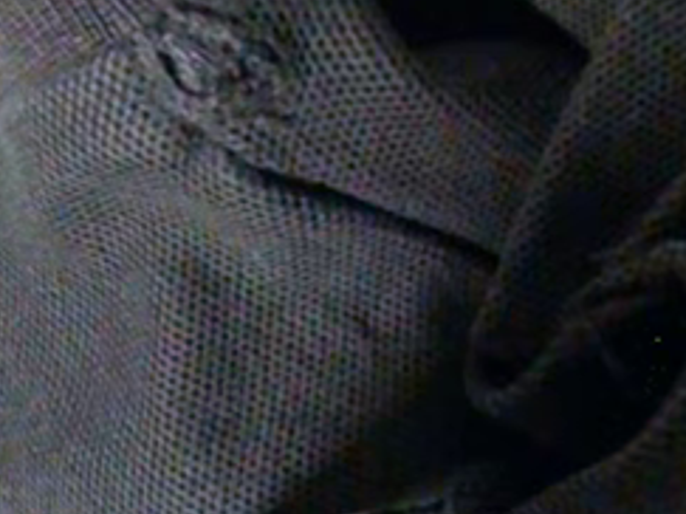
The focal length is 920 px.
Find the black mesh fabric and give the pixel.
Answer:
(597, 337)

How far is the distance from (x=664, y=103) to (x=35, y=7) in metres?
0.053

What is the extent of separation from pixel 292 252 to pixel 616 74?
0.032m

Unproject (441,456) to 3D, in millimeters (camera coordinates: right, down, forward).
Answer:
(10, 19, 89)

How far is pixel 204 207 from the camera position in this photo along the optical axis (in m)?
0.083

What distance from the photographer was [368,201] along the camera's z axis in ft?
0.265

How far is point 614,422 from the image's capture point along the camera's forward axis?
3.13 inches

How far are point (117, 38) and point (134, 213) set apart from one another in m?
0.016

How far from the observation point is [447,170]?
79mm

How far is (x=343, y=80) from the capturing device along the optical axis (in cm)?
7.7

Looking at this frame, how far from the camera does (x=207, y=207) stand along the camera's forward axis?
83mm

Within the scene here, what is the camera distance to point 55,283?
91 mm

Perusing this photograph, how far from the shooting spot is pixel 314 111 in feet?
0.256

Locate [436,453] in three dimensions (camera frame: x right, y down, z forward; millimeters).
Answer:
(9, 19, 88)
